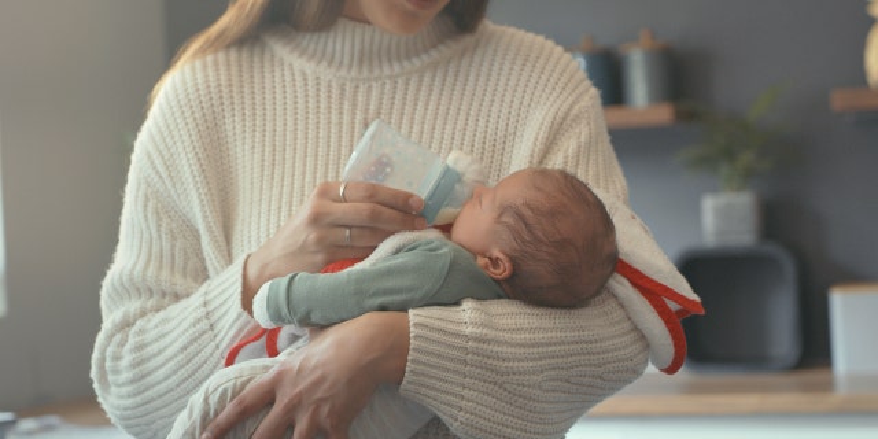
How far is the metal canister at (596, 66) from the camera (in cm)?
377.1
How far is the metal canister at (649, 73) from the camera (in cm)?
369.7
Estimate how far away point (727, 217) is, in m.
3.607
